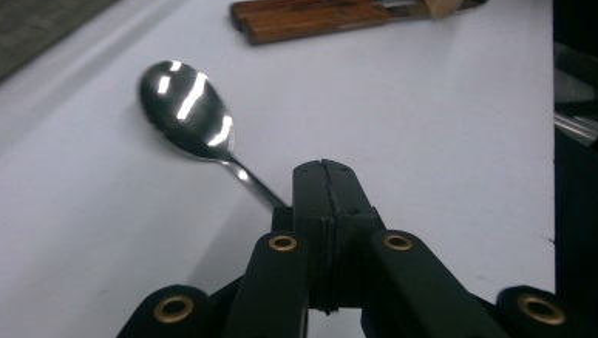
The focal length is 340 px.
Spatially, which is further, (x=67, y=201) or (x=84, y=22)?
(x=84, y=22)

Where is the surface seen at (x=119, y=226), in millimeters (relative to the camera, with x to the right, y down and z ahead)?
(-72, 23, 131)

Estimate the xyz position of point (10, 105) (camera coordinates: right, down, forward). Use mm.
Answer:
(-134, -29, 150)

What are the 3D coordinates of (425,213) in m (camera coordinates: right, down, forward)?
(0.059, 0.021, 0.159)

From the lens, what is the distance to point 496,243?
0.516ft

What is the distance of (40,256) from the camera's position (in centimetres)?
12.1

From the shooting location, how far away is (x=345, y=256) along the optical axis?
0.076 m

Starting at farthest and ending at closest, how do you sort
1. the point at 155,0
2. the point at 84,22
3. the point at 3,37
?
1. the point at 155,0
2. the point at 84,22
3. the point at 3,37

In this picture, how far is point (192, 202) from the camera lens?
0.465ft

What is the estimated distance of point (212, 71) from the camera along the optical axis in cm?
18.1

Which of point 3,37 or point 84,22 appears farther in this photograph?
point 84,22

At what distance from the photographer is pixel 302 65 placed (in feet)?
0.640

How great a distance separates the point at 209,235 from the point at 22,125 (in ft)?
0.328

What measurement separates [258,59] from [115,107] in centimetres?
8.1

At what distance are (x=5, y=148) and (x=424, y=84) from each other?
0.216 m

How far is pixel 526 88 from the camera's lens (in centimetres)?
21.7

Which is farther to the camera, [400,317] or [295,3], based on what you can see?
[295,3]

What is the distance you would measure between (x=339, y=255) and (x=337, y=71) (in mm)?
144

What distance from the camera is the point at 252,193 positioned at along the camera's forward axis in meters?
0.148

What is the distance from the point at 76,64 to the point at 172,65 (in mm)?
60

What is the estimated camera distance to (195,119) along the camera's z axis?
14.8cm

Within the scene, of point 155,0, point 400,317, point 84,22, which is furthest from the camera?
point 155,0

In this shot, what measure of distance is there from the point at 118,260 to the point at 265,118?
0.092 meters
